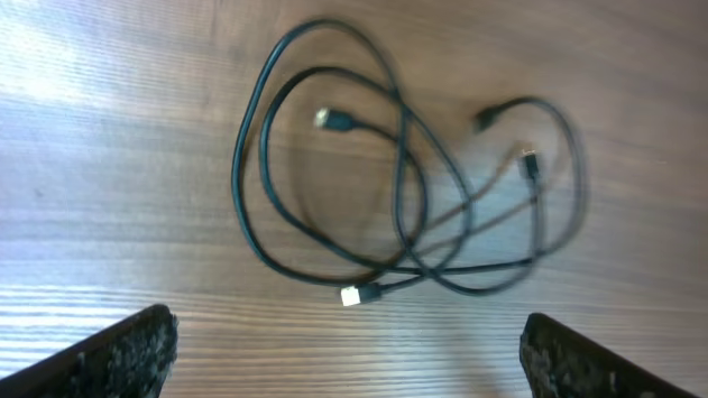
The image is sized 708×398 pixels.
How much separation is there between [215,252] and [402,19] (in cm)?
22.1

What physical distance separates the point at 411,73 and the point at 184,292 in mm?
237

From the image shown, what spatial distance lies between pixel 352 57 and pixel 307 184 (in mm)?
99

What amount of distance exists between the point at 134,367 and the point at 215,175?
0.192m

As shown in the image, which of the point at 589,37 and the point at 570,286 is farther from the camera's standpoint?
the point at 570,286

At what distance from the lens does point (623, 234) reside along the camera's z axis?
381 mm

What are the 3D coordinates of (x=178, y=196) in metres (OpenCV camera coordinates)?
(-0.122, -0.002, 0.252)

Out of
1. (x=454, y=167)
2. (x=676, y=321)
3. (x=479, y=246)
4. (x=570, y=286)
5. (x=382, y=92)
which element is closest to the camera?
(x=382, y=92)

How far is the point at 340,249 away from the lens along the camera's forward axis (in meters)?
0.292

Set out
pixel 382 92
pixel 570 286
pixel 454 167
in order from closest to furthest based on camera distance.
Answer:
pixel 382 92 → pixel 454 167 → pixel 570 286

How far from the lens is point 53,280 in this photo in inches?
9.51

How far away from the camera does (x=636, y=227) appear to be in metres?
0.384

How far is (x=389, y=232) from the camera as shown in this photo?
30.4cm

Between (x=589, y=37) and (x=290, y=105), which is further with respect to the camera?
(x=589, y=37)

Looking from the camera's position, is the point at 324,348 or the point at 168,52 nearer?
the point at 168,52

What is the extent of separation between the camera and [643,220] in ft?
1.263

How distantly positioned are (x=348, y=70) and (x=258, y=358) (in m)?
0.238

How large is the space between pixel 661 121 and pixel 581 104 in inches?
4.16

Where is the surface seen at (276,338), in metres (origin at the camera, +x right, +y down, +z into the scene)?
(-0.063, 0.114, 0.296)

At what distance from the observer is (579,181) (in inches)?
13.73

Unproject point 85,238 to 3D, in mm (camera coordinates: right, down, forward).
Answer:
(-180, 26, 241)

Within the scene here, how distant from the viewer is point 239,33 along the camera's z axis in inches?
9.50

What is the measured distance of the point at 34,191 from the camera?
22.8cm
